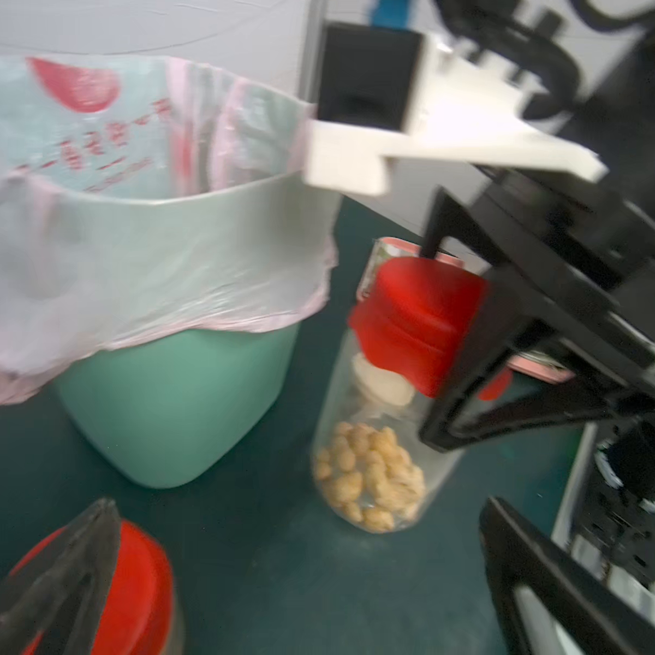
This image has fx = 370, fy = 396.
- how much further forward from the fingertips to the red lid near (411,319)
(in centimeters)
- Something like 6.4 centimetres.
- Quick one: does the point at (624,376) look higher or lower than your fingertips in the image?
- In the image, the point at (624,376) appears higher than the fingertips.
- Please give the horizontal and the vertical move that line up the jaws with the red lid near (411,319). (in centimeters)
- The offset is 4.4 centimetres to the right and 2.3 centimetres up.
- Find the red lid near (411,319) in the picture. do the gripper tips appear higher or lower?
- The gripper tips are lower in the picture.
